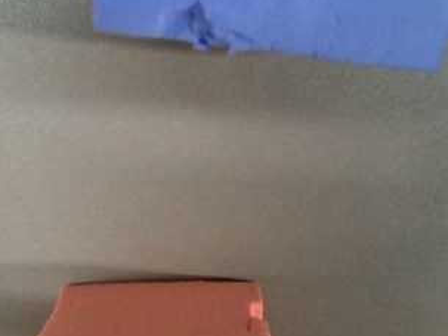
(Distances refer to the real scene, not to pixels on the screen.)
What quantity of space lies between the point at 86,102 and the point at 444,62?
0.100 meters

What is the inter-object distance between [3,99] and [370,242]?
0.116 metres

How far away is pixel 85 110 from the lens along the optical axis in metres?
0.158

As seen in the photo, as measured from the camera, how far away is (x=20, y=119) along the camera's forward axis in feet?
0.516

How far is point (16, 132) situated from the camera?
0.519 feet

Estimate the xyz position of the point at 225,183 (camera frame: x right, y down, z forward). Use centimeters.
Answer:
(0.0, 0.5, 16.8)

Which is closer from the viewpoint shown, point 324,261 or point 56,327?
point 56,327

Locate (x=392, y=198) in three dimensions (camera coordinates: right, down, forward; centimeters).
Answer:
(5.0, 1.0, 17.5)

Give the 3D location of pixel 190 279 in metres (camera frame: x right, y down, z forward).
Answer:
(-0.011, 0.034, 0.176)

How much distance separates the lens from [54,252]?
0.169 meters

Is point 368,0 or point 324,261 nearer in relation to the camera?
point 368,0

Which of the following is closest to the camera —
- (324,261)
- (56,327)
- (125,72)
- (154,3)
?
(154,3)

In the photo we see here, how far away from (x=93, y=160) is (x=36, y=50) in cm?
3.3

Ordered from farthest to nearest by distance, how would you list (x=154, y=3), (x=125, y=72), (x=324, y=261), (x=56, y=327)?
(x=324, y=261), (x=125, y=72), (x=56, y=327), (x=154, y=3)

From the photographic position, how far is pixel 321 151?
0.169m

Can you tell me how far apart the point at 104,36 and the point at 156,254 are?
0.212 ft

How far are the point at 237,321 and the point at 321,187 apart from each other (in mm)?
51

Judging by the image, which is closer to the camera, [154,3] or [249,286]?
[154,3]

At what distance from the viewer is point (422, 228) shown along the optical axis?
178mm

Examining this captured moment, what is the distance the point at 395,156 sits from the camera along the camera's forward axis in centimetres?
17.1

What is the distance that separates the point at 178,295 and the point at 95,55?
7.0cm

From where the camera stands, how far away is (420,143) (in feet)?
0.561

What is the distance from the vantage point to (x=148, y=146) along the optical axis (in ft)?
0.535
